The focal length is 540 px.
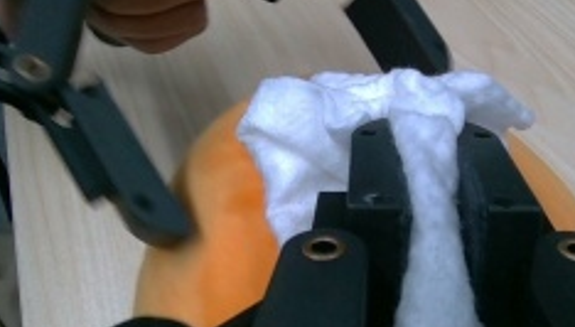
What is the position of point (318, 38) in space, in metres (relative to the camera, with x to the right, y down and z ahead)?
(0.018, -0.072, 0.304)

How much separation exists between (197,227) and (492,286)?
0.200 feet

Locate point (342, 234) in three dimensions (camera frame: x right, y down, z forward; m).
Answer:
(0.007, 0.009, 0.071)

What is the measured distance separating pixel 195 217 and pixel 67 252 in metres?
0.14

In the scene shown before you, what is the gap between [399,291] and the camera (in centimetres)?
7.7

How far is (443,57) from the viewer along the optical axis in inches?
6.06

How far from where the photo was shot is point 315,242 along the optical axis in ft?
0.23

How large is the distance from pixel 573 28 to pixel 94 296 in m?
0.28

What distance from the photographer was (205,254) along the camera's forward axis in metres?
0.11

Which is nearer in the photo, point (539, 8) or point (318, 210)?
point (318, 210)

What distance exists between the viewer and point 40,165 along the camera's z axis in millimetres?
267

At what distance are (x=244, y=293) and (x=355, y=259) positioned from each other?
4.0 cm

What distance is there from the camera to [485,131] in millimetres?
93

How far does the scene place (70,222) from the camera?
244 millimetres

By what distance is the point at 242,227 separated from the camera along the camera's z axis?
10.7cm

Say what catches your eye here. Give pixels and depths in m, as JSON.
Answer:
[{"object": "white wipe", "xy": [428, 163], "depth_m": 0.088}]

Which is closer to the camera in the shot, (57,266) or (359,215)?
(359,215)

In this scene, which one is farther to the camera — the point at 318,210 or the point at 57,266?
the point at 57,266
